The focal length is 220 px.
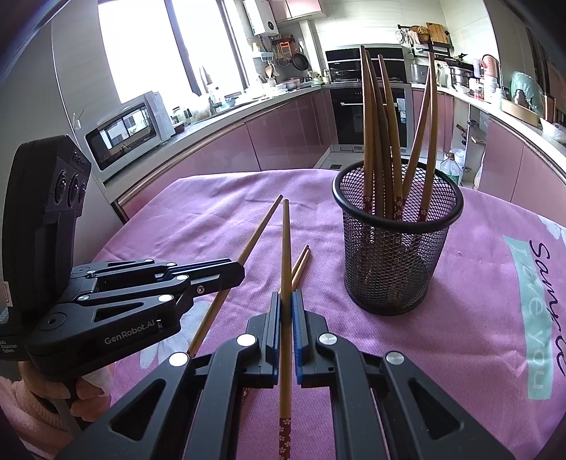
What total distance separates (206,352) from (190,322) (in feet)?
0.13

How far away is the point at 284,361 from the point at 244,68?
2464 mm

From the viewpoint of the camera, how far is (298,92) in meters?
1.35

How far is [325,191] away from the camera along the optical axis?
29.9cm

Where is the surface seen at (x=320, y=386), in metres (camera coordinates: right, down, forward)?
(0.013, 0.052, 0.067)

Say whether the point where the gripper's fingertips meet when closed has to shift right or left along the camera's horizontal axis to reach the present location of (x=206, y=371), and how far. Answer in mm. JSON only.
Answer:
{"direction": "left", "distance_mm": 30}

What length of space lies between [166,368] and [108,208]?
1.775 feet

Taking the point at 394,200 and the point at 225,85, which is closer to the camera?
the point at 394,200

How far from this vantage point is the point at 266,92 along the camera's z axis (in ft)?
5.17

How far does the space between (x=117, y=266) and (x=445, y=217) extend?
208mm

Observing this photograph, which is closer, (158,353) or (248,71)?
(158,353)

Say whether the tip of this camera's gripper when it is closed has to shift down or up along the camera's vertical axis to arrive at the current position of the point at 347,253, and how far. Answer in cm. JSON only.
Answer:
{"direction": "up", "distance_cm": 3.0}

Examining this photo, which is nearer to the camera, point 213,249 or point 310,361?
point 310,361

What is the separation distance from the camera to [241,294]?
208mm

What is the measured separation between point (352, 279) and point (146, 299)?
0.14 meters

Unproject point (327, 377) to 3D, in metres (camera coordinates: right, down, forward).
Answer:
(0.015, 0.047, 0.066)

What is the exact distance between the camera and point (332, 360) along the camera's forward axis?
71mm

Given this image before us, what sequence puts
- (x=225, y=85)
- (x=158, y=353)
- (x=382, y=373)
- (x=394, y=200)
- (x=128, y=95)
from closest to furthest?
(x=382, y=373)
(x=394, y=200)
(x=158, y=353)
(x=128, y=95)
(x=225, y=85)

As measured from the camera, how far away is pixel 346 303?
17.5 cm

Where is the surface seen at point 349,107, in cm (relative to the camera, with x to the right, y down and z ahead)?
(65.4, -138.7, 182.4)

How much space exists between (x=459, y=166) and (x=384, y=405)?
5.983ft

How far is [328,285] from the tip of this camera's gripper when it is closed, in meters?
0.07

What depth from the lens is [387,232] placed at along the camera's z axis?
107mm

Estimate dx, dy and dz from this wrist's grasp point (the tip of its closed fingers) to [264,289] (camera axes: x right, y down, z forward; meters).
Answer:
(-0.021, 0.008, 0.077)

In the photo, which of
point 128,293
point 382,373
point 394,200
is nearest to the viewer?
point 382,373

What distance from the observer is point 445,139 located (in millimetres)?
1534

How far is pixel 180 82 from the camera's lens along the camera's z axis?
1.15 metres
